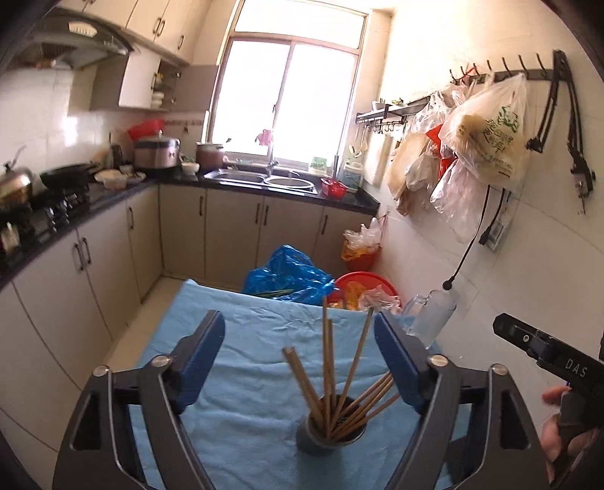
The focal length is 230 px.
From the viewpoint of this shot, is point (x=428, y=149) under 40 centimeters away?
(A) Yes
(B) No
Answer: (B)
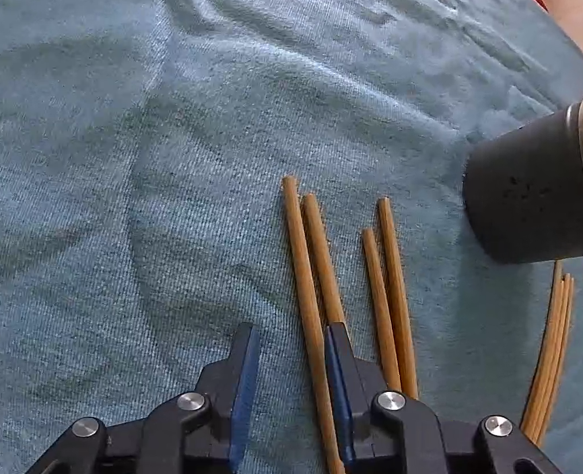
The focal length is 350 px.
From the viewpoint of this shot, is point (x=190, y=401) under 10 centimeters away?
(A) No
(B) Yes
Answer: (B)
